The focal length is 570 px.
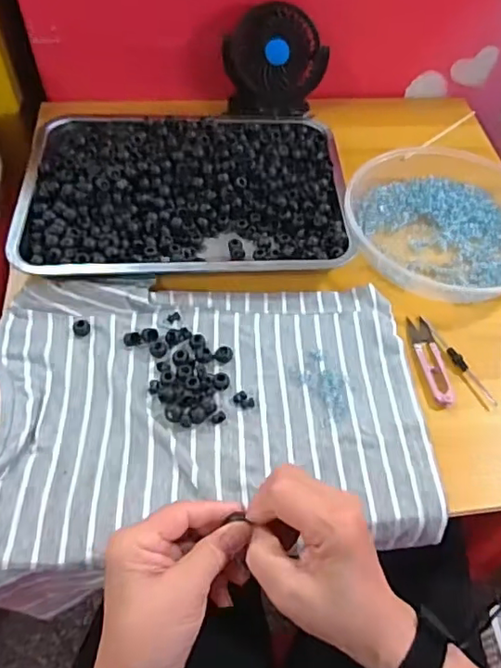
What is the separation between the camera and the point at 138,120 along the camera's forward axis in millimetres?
694

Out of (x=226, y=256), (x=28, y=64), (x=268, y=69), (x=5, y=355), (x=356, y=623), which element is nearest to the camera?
(x=356, y=623)

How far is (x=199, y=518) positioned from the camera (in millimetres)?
379

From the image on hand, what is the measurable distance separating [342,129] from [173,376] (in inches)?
17.95

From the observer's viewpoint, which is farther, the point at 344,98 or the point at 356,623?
the point at 344,98

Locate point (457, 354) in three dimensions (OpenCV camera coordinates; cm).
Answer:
(20.0, 2.0, 54.1)

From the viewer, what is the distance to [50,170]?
2.086 ft

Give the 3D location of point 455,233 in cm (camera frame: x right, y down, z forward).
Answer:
(23.3, -11.4, 63.7)

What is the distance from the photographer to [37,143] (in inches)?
26.84

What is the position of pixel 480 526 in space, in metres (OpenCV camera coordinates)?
(0.344, 0.289, 0.841)

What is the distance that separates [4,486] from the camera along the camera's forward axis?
18.25 inches

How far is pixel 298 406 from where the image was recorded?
511 millimetres

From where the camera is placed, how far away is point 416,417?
504 millimetres

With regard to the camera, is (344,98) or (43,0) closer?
(43,0)

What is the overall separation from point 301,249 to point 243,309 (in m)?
0.093

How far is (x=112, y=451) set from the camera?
1.589 ft

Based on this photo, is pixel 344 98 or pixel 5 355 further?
pixel 344 98

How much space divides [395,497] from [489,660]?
56.8cm

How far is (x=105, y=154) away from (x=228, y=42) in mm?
205

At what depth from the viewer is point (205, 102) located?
75.7 centimetres

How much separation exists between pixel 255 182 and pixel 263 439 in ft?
0.976

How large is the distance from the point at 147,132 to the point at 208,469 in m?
0.397

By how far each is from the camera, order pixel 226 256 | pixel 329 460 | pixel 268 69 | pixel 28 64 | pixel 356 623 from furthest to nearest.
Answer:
pixel 28 64 > pixel 268 69 > pixel 226 256 > pixel 329 460 > pixel 356 623
